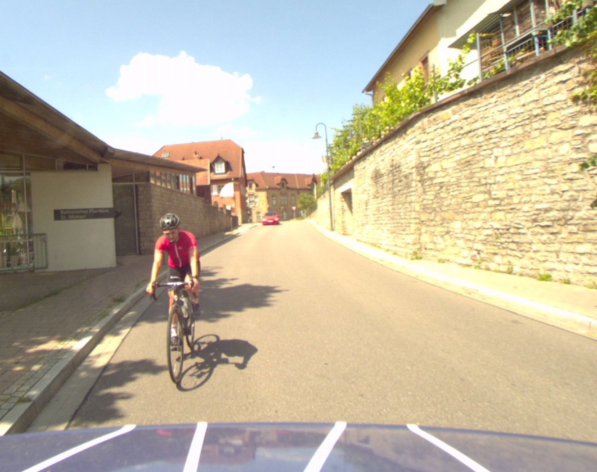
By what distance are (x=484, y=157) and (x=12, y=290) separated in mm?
10737

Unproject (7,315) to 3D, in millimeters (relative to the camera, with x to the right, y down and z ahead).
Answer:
(-4858, 1367, 5989)

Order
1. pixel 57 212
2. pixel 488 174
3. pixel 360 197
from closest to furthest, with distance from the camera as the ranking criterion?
1. pixel 488 174
2. pixel 57 212
3. pixel 360 197

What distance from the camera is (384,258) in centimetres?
1395

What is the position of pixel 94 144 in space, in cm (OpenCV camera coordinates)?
(-515, -230, 937)

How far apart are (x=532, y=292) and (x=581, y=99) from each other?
335cm

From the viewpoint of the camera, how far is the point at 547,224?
8.65 meters

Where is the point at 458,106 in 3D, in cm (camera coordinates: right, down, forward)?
(349, -300, 1047)

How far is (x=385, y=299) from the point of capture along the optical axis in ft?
27.2

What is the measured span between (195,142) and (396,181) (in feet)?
152

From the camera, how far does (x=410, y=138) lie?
1260 centimetres

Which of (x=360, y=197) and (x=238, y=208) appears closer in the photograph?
(x=360, y=197)

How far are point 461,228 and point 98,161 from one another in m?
9.54

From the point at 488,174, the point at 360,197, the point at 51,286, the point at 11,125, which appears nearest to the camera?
the point at 11,125

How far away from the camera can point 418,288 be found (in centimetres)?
942

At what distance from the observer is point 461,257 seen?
10749 mm

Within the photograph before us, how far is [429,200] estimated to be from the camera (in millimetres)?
11696

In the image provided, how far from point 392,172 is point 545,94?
232 inches

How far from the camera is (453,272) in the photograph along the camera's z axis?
1090cm

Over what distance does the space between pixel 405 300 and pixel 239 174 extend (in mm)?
43886

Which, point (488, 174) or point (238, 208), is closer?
point (488, 174)

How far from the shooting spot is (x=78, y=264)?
10949 mm

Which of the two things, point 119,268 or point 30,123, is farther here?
point 119,268
